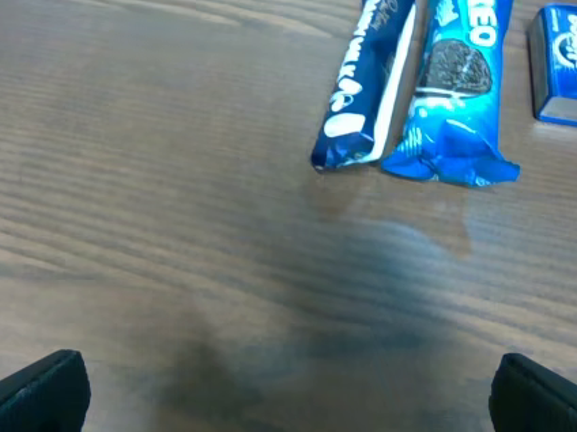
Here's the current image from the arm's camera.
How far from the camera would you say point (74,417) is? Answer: around 0.091 m
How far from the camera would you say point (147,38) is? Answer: around 0.276 m
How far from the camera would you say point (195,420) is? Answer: around 0.168 m
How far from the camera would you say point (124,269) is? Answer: around 0.198 m
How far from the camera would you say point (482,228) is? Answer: around 0.212 m
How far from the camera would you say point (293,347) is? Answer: around 0.182 m
